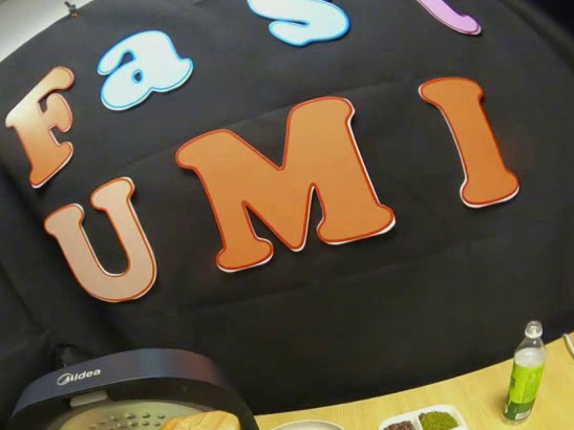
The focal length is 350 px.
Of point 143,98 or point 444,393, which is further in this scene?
point 143,98

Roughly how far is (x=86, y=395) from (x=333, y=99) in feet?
2.181

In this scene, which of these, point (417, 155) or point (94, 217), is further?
point (94, 217)

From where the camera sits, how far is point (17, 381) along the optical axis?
1.818 ft

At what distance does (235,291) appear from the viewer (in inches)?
27.04

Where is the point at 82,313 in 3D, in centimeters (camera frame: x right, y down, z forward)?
(-57.1, 30.3, 77.4)

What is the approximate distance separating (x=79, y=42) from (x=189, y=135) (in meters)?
0.482

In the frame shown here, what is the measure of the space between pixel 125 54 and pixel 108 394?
816 millimetres

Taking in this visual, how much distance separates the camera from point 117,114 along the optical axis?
681mm

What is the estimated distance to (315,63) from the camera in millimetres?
636

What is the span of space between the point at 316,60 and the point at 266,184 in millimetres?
325

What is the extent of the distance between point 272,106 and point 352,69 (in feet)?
0.645

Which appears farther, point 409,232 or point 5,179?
point 5,179

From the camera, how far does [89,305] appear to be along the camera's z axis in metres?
0.762

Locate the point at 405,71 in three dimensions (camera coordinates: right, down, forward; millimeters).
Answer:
(274, -349, 622)

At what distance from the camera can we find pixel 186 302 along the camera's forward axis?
70.2 cm

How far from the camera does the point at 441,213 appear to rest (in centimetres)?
63.5

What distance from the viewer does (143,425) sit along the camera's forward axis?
224 millimetres

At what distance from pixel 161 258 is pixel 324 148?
443mm

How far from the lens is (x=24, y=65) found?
689 mm

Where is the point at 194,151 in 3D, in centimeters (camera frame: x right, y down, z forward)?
(-18.1, -15.3, 66.8)
